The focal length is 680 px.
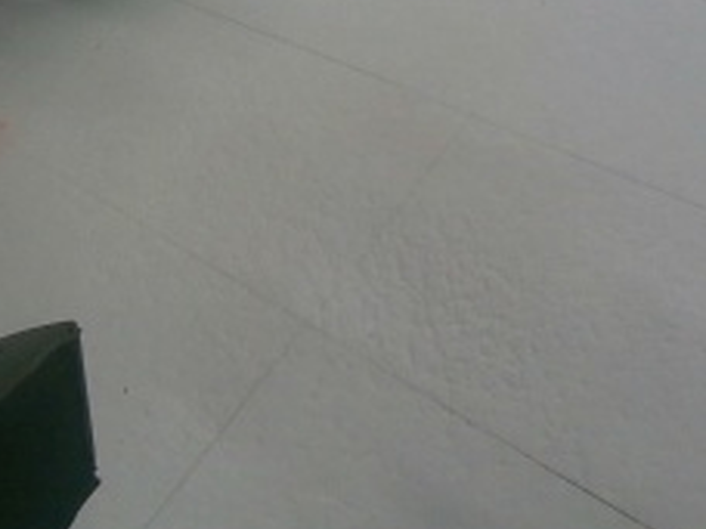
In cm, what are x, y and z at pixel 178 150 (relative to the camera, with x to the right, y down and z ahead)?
(-6.2, -4.0, 24.1)

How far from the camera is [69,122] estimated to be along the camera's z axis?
0.256 meters

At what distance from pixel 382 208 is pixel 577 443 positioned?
0.302 ft

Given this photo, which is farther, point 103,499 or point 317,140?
point 317,140

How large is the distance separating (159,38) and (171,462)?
174 millimetres

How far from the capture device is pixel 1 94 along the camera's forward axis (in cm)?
27.0

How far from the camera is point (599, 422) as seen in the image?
170 mm

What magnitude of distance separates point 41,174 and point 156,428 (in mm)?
112

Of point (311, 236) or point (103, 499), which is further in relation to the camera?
point (311, 236)

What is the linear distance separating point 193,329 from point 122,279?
3.2 centimetres

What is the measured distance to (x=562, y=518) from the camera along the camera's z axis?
15.9 centimetres

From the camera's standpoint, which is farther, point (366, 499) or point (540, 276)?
point (540, 276)

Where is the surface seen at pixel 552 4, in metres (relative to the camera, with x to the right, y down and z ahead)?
(0.074, -0.096, 0.254)

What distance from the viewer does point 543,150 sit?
21.8cm

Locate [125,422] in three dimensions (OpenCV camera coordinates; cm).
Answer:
(-6.4, 4.5, 18.8)

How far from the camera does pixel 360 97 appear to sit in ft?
0.794

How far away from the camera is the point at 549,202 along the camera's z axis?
207 mm

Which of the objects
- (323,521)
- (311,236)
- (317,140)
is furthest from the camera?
(317,140)

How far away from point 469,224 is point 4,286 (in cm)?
15.1

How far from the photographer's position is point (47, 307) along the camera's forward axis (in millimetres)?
213

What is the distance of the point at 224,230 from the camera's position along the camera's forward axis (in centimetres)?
21.9

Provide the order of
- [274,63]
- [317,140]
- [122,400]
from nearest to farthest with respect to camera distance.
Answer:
1. [122,400]
2. [317,140]
3. [274,63]

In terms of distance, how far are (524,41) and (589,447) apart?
14.8 centimetres
